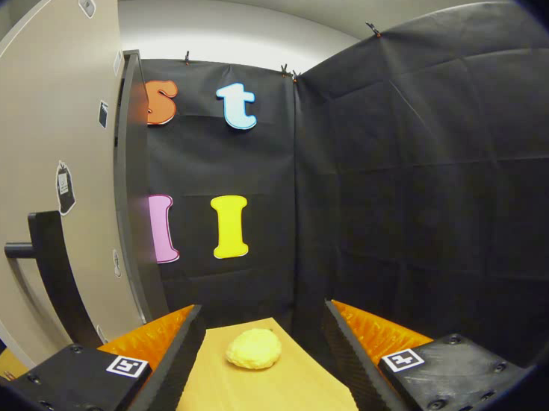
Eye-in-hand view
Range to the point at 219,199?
Roughly 1069 millimetres
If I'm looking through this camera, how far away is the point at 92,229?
Roughly 230 millimetres
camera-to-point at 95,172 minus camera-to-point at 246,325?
Roughly -634 millimetres
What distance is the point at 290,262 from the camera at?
Roughly 1251 millimetres
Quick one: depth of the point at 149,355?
Roughly 75 millimetres
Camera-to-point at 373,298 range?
Roughly 804 millimetres
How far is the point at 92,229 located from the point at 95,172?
Roughly 90 millimetres
